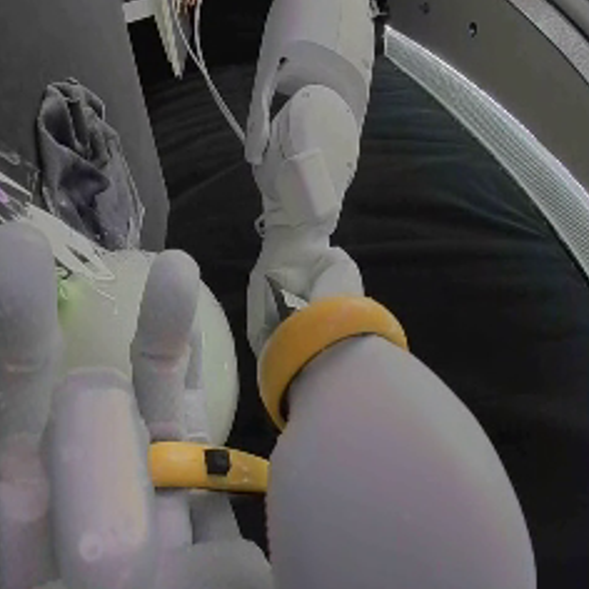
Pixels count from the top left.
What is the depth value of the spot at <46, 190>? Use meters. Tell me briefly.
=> It's 0.26 m away.
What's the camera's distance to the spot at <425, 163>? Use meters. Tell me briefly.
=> That's 1.66 m.
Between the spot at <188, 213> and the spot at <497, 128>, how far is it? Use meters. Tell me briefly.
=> It comes to 1.71 m.
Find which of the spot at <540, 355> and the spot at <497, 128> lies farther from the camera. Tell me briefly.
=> Farther: the spot at <497, 128>
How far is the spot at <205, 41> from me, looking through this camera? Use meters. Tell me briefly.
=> Somewhere near 2.38 m.
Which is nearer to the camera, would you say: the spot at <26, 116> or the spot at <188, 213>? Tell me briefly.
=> The spot at <26, 116> sits closer.
